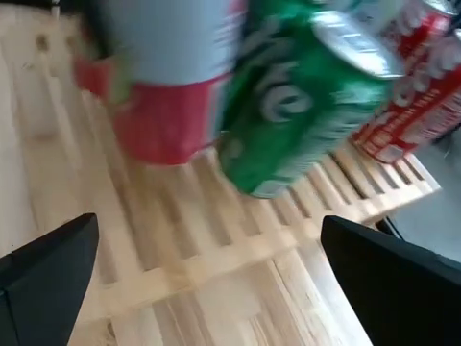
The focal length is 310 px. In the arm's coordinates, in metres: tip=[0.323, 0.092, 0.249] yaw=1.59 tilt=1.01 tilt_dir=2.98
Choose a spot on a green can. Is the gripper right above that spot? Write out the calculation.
Green can: at (320, 89)
Going straight down, the gripper lands at: (162, 294)
Gap right in the picture ≈ 0.058 m
Gap up in the picture ≈ 0.080 m
Picture right, in the arm's axes = (cos(yaw), sin(yaw)) = (cos(1.59), sin(1.59)) = (-0.019, 1.000)
Picture up, in the arm's axes = (-sin(yaw), cos(yaw)) = (-1.000, -0.019)
Move = gap right × picture right + gap up × picture up = 0.058 × (-0.019, 1.000) + 0.080 × (-1.000, -0.019) = (-0.081, 0.056) m
Goal = tip + move = (0.323, 0.092) + (-0.081, 0.056) = (0.242, 0.148) m
Distance to move = √((-0.081)² + 0.056²) = 0.098 m
Lined up (within 0.02 m)? 0.098 ≥ 0.02, so no
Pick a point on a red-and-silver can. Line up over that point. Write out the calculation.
Red-and-silver can: at (442, 92)
Going straight down, the gripper lands at: (162, 294)
Gap right in the picture ≈ 0.209 m
Gap up in the picture ≈ 0.152 m
Picture right, in the arm's axes = (cos(yaw), sin(yaw)) = (cos(1.59), sin(1.59)) = (-0.019, 1.000)
Picture up, in the arm's axes = (-sin(yaw), cos(yaw)) = (-1.000, -0.019)
Move = gap right × picture right + gap up × picture up = 0.209 × (-0.019, 1.000) + 0.152 × (-1.000, -0.019) = (-0.156, 0.206) m
Goal = tip + move = (0.323, 0.092) + (-0.156, 0.206) = (0.167, 0.298) m
Distance to move = √((-0.156)² + 0.206²) = 0.258 m
Lined up already (within 0.02 m)? 0.258 ≥ 0.02, so no
